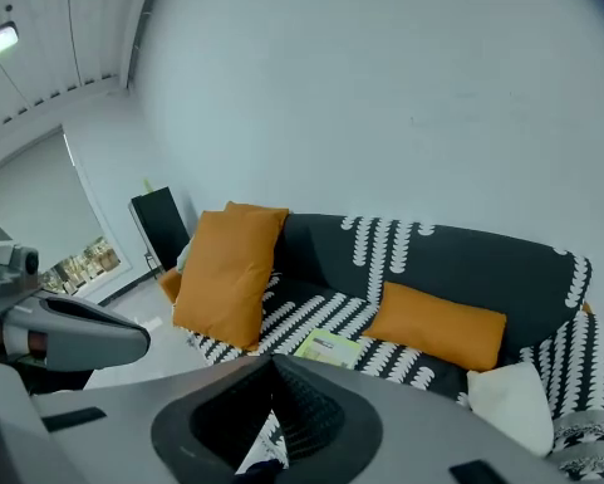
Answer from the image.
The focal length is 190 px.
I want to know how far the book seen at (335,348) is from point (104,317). Somewhere around 52.4 cm.
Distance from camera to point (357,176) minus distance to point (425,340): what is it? Point (357,176) is farther by 21.8 cm.
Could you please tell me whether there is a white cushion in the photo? Yes, there is.
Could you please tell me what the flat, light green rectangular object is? It looks like a book or magazine with a light green cover.
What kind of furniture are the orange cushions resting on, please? They are resting on a sofa with a black and white patterned cover.
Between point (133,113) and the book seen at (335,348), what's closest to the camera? I'd say the book seen at (335,348).
